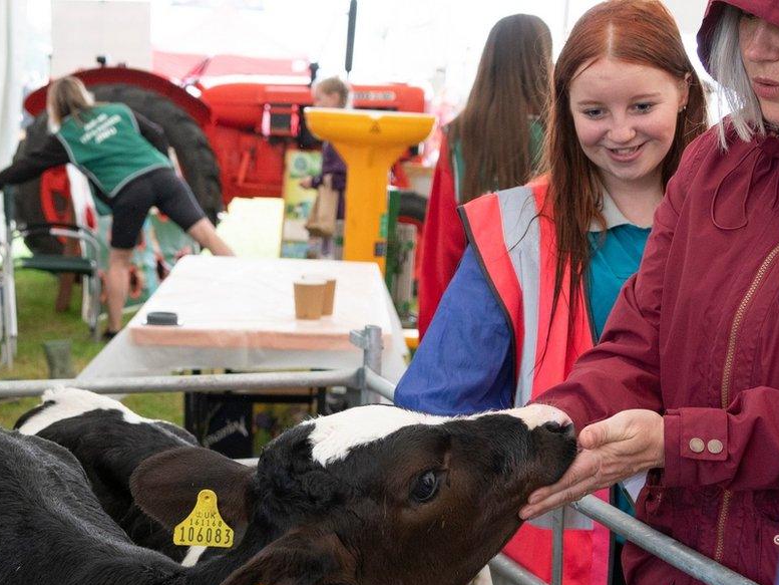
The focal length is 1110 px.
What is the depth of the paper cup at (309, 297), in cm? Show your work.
Opposite edges: (308, 278), (308, 320)
Actual size ≈ 17.0 cm
Apparent size = 320 − 278 = 42 px
Distance from the camera = focal length × actual size / apparent size = 1110 × 17.0 / 42 = 449.3 cm
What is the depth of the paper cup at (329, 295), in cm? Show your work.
Opposite edges: (330, 278), (326, 316)
Actual size ≈ 16.1 cm
Apparent size = √((330 − 326)² + (316 − 278)²) = 38 px
Distance from the camera = focal length × actual size / apparent size = 1110 × 16.1 / 38 = 470.3 cm
